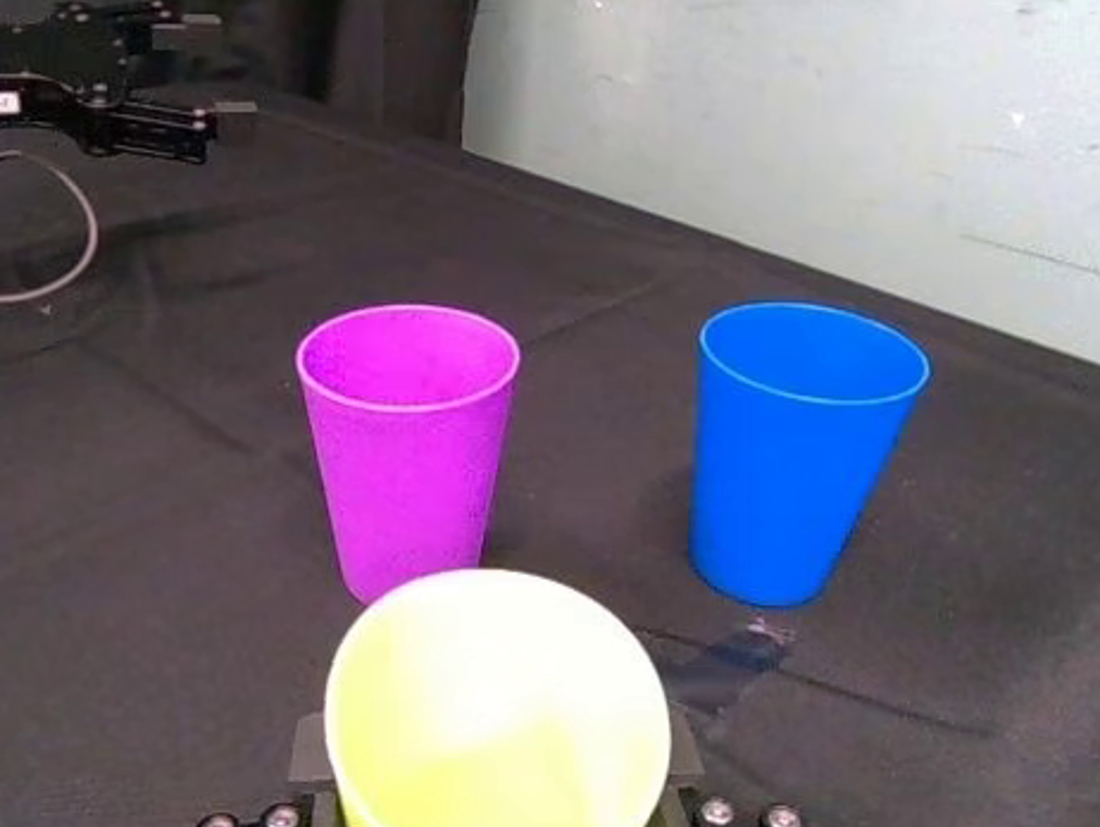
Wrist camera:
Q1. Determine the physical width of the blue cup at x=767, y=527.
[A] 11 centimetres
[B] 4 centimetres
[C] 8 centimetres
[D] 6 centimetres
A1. D

